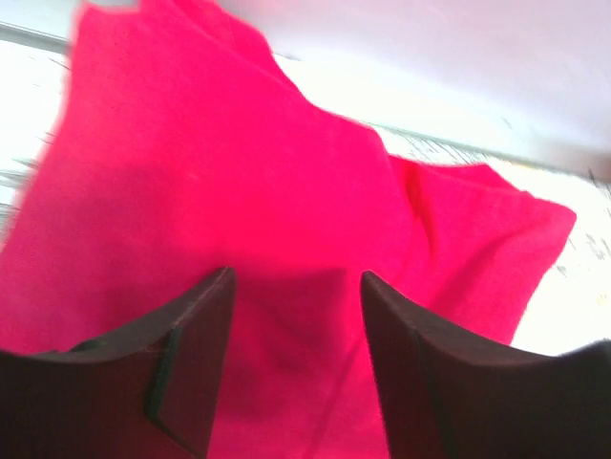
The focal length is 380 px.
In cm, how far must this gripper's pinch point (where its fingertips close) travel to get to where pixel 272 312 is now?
2.0

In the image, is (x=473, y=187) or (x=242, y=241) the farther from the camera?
(x=473, y=187)

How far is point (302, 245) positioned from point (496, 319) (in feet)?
0.33

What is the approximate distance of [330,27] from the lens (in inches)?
6.73

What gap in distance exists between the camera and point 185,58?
147 millimetres

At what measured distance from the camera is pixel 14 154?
0.14 metres

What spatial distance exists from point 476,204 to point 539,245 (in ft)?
0.13

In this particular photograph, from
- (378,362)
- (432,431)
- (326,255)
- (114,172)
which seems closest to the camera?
(432,431)

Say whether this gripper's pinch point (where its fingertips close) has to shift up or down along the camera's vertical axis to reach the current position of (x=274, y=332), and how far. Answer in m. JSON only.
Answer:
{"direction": "down", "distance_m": 0.023}

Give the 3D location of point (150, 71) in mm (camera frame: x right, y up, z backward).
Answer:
(-57, 62, -143)

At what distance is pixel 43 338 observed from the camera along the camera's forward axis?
0.14m

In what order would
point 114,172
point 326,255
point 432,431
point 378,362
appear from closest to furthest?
1. point 432,431
2. point 378,362
3. point 114,172
4. point 326,255

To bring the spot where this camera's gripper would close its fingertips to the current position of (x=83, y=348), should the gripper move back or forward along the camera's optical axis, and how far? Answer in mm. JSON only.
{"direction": "back", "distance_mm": 77}

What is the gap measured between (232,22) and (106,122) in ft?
0.22

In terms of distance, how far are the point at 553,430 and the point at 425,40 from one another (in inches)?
7.19

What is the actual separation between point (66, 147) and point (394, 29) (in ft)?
0.49

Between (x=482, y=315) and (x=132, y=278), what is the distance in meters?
0.16

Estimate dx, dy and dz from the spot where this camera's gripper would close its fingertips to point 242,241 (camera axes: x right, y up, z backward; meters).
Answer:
(-0.022, 0.014, -0.008)

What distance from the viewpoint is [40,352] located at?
0.447 ft

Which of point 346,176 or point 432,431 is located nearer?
point 432,431

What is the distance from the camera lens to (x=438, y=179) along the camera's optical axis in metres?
0.18

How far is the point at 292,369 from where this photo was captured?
15.5 cm

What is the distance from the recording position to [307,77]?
181 mm

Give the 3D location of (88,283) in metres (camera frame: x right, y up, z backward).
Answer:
(-0.080, -0.019, -0.141)

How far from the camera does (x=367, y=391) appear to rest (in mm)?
163

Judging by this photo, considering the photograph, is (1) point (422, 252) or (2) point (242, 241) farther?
(1) point (422, 252)

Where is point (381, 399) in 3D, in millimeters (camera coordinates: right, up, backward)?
(25, -49, -111)
